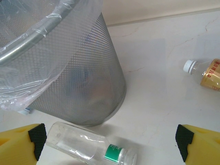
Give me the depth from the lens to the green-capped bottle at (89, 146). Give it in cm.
approximately 27.8cm

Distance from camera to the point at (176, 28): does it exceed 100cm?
no

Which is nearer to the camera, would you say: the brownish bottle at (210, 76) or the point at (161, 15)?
the brownish bottle at (210, 76)

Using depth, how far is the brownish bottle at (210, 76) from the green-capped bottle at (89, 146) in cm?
approximately 28.1cm

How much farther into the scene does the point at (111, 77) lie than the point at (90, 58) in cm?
approximately 7.6cm

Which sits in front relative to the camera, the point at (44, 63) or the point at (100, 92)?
the point at (44, 63)

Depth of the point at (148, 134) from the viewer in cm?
approximately 30.3cm

